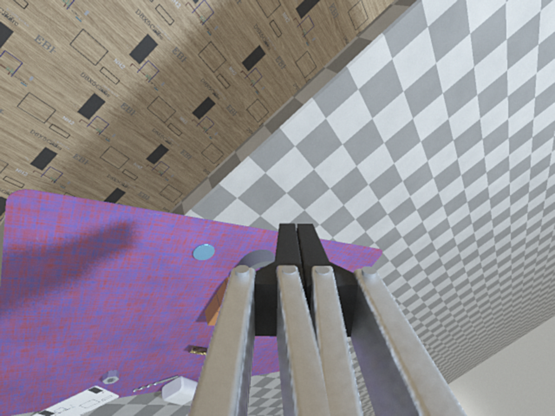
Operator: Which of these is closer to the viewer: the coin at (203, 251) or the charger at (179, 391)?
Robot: coin
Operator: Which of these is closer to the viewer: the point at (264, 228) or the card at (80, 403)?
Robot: point at (264, 228)
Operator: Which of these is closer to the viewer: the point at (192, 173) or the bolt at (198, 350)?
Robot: bolt at (198, 350)
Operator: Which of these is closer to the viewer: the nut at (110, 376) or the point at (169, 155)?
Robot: nut at (110, 376)
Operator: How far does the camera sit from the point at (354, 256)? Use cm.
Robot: 40.8
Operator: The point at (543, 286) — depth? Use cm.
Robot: 94.9
